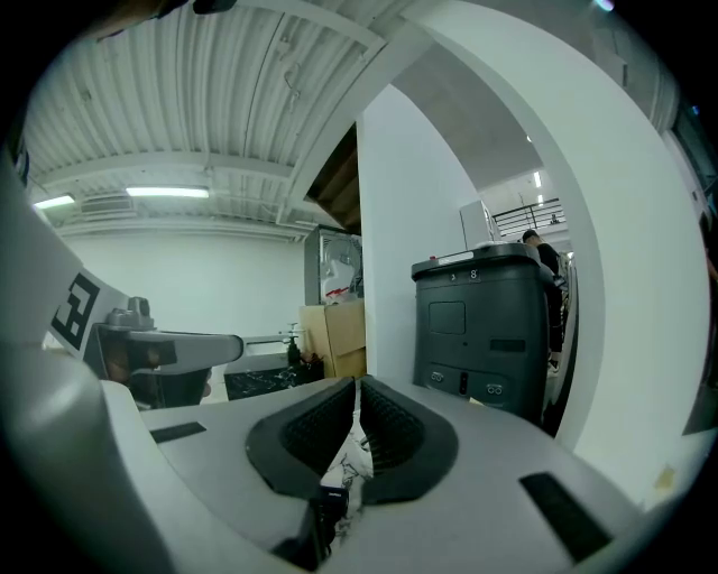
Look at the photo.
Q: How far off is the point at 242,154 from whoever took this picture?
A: roughly 135.1 centimeters
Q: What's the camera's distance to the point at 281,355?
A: roughly 93.4 centimeters
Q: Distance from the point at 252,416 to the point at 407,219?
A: roughly 120.4 centimeters
